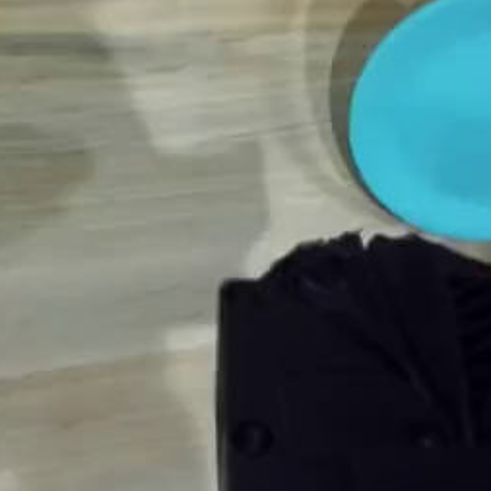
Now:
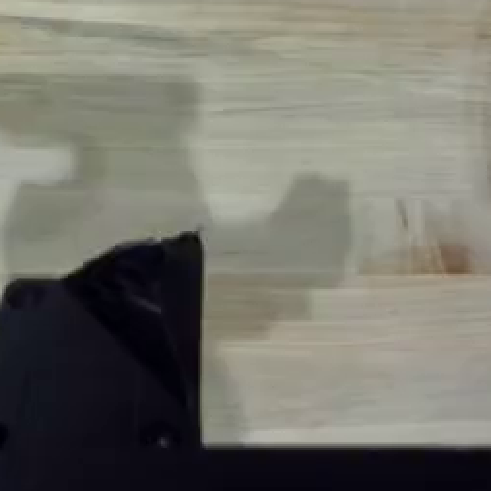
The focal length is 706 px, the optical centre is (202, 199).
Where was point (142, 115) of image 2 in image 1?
[104, 158]
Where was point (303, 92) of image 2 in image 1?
[307, 105]
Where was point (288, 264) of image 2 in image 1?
hidden
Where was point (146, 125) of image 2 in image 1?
[110, 170]
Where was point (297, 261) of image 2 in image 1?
hidden
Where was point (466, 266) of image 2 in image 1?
hidden
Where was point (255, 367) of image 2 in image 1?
hidden
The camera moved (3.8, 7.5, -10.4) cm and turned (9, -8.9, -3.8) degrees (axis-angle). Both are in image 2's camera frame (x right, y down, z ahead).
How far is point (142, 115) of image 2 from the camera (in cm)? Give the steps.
Match in image 1: (104, 158)
Lens distortion: small
With the camera's turn undone = (104, 158) rotated by (-9, 8.9, 3.8) degrees = (214, 266)
Parallax in y = 266 - 115 = 151 px
Pixels from centre = 266 - 199 = 67 px
Depth = (focal length * move down - pixels from centre * move ahead) / parallax = (706 * 7.5 - 67 * (-10.4)) / 151 = (5295 - (-696.8)) / 151 = 5991.8 / 151 = 39.7 cm
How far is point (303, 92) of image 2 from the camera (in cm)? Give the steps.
Match in image 1: (307, 105)
Lens distortion: small
With the camera's turn undone = (307, 105) rotated by (-9, 8.9, 3.8) degrees = (424, 226)
Parallax in y = 226 - 92 = 134 px
Pixels from centre = 226 - 199 = 27 px
Depth = (focal length * move down - pixels from centre * move ahead) / parallax = (706 * 7.5 - 27 * (-10.4)) / 134 = (5295 - (-280.8)) / 134 = 5575.8 / 134 = 41.6 cm
